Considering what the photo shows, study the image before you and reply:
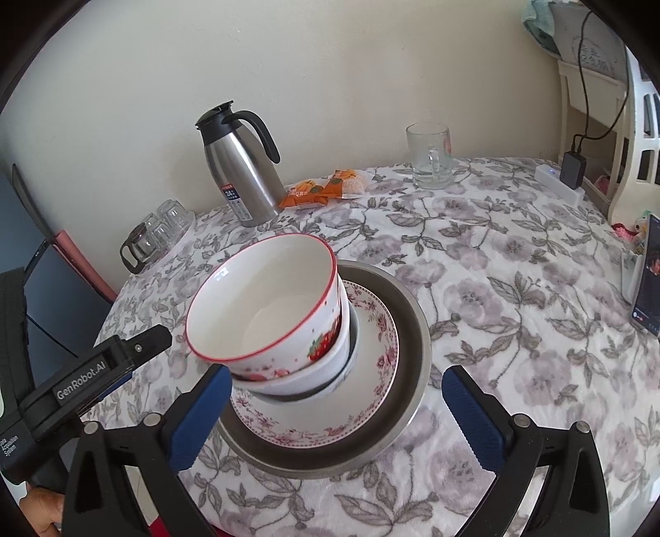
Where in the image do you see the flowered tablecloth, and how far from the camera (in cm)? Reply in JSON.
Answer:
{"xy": [515, 289], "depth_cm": 26.0}

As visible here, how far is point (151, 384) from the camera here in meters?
0.343

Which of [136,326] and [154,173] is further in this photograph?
[154,173]

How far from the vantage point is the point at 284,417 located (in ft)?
0.739

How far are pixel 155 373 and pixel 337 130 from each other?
640 millimetres

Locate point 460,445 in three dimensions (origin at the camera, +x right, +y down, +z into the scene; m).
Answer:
(0.117, 0.144, 0.184)

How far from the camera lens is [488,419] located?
0.066 metres

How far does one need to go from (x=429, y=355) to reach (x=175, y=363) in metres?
0.390

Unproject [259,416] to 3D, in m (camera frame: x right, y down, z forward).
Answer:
(-0.074, 0.123, 0.221)

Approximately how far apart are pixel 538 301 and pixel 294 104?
0.606m

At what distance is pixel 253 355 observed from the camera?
0.121 m

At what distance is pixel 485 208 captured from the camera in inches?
14.02

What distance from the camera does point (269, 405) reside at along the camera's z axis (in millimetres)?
235

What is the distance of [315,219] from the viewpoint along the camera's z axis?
0.445 m

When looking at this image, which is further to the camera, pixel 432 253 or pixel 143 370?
pixel 143 370

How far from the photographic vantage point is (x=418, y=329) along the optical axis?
0.214m

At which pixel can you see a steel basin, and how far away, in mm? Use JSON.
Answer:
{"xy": [416, 330], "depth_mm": 216}

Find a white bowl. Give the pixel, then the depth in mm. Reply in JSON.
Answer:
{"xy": [305, 378], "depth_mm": 150}

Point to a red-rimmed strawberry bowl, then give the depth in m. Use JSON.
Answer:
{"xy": [267, 313], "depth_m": 0.216}

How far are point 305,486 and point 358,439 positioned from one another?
100 mm

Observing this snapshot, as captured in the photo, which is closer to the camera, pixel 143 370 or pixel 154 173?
pixel 143 370

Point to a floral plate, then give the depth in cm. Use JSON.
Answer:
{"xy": [371, 343], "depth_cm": 24.8}
